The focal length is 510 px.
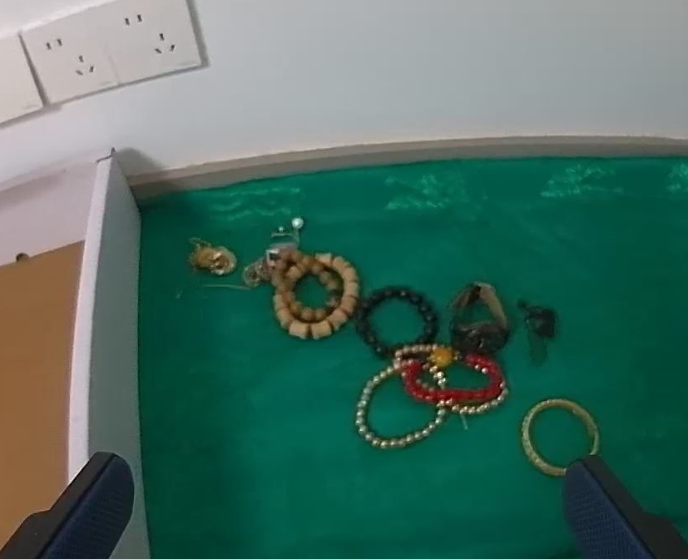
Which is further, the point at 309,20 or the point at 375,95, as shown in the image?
the point at 375,95

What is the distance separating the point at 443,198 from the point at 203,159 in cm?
26.5

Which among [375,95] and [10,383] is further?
[375,95]

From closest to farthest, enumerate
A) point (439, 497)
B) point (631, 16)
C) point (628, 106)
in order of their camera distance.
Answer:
point (439, 497) → point (631, 16) → point (628, 106)

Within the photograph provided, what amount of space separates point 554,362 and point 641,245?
20.8 cm

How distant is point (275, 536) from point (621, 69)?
0.60 metres

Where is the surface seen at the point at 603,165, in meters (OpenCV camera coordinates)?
(0.319, -0.144, 0.568)

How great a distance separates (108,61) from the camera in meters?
0.43

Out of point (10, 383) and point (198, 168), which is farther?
point (198, 168)

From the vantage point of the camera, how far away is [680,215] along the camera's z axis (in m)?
0.54

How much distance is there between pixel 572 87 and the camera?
0.52 metres

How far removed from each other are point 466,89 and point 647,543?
1.701 feet

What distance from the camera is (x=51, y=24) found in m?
0.38

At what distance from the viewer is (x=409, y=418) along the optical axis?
39.4cm

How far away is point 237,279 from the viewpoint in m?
0.49

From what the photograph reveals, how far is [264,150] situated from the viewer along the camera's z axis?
545 mm

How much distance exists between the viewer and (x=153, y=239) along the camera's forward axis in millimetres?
531

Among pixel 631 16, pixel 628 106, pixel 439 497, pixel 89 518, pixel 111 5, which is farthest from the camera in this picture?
pixel 628 106

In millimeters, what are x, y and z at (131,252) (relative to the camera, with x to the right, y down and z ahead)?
(-216, -29, 491)

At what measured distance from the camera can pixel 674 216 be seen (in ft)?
1.77

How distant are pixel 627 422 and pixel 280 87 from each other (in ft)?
1.48

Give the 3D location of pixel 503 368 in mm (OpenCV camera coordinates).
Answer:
(137, 75, 421)

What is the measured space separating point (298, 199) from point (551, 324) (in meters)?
0.29
